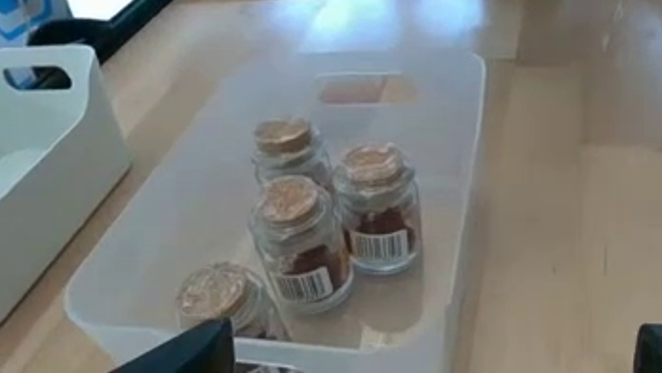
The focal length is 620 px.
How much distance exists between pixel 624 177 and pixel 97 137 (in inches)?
12.80

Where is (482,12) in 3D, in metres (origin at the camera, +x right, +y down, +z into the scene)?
(0.132, -0.150, 0.546)

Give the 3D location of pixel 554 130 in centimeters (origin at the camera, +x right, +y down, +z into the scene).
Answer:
(14.3, -3.5, 39.0)

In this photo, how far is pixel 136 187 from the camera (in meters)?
0.43

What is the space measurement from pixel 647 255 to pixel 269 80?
0.726 ft

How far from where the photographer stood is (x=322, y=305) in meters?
0.29

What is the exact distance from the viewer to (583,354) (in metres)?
0.26

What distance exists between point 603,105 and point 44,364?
0.37 meters

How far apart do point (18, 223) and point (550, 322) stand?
0.29 m

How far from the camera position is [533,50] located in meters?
0.48

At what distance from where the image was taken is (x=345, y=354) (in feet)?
0.62

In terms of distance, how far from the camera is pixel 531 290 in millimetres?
290

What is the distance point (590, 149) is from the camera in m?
0.37

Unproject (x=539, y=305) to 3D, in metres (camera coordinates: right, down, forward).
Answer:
(0.098, 0.056, 0.282)

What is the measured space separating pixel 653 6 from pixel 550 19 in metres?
0.08

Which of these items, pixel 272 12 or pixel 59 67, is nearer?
pixel 59 67

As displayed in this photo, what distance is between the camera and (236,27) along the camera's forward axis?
2.040 feet

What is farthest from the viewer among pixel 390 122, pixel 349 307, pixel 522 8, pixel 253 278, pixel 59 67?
pixel 522 8

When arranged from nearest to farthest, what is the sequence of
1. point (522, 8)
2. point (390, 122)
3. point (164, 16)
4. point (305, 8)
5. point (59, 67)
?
point (390, 122) → point (59, 67) → point (522, 8) → point (305, 8) → point (164, 16)

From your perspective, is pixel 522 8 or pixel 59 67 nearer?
pixel 59 67

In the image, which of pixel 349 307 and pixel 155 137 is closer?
pixel 349 307

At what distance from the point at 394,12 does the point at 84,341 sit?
399 mm

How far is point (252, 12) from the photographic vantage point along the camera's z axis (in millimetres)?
646
